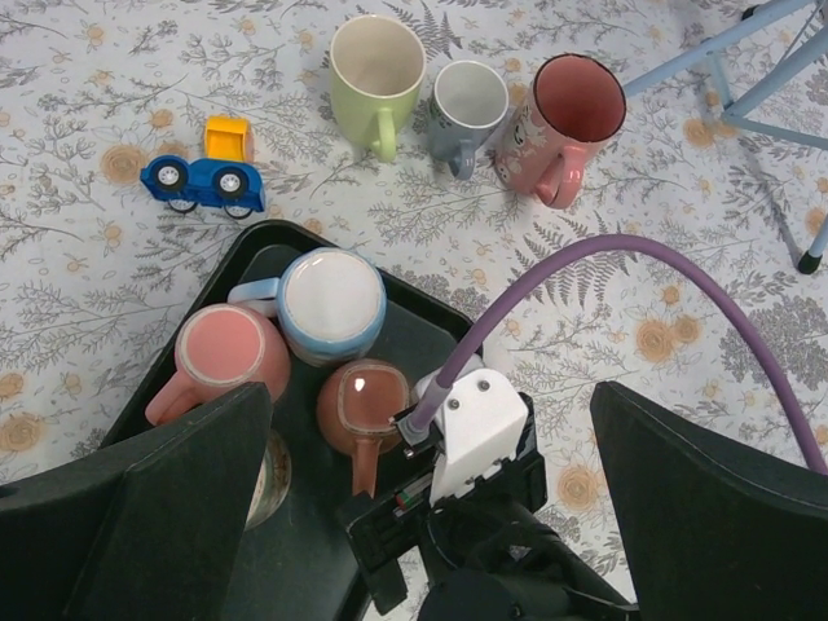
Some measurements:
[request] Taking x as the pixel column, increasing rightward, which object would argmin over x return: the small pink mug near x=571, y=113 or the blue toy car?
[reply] the blue toy car
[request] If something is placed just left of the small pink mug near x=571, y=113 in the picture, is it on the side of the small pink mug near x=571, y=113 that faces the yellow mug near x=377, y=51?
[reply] yes
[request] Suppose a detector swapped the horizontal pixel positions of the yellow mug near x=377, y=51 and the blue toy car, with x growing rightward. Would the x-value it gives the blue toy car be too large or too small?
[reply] too large
